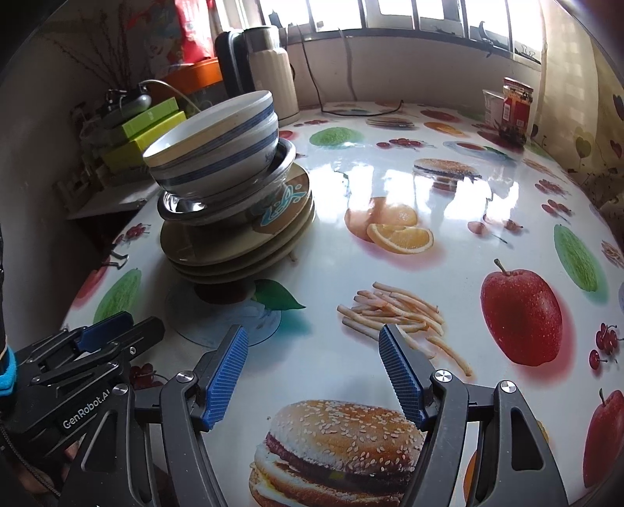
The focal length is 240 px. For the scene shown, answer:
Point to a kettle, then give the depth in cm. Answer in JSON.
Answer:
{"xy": [269, 70], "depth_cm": 34.4}

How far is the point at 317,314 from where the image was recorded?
15.2 cm

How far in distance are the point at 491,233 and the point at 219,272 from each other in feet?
0.751

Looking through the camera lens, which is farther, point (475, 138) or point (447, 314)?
point (475, 138)

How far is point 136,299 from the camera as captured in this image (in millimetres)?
189

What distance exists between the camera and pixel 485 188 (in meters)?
0.211

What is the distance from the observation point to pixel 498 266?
14.7cm

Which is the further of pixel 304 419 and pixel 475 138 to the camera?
pixel 475 138

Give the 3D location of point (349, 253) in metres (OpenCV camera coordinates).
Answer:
(0.028, -0.009, 0.181)

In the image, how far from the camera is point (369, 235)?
0.623 ft

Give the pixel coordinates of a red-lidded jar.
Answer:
[515, 105]

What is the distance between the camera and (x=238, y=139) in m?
0.128

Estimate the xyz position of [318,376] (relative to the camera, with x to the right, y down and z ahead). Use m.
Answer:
(0.004, 0.063, 0.125)

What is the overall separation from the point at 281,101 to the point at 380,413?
1.683 ft

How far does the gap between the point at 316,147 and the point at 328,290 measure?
25.0 cm

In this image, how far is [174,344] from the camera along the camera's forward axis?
0.496 feet

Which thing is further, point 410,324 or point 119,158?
point 119,158

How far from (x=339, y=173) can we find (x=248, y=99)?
134 millimetres

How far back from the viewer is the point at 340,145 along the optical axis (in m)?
0.318
